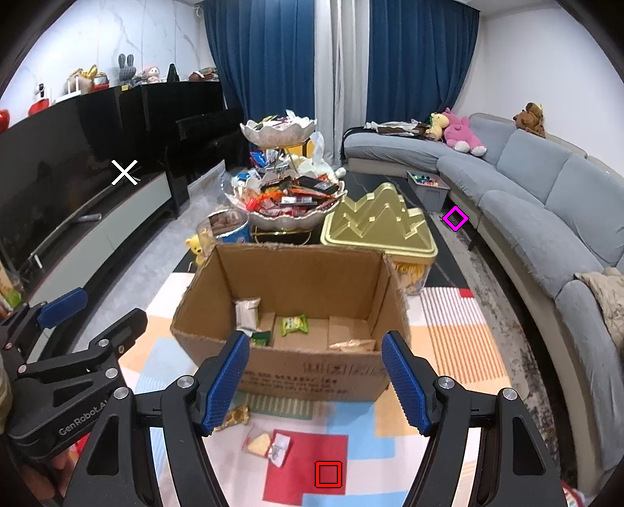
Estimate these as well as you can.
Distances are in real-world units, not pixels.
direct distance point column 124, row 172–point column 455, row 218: 2.43 meters.
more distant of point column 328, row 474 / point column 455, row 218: Point column 455, row 218.
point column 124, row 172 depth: 1.22 meters.
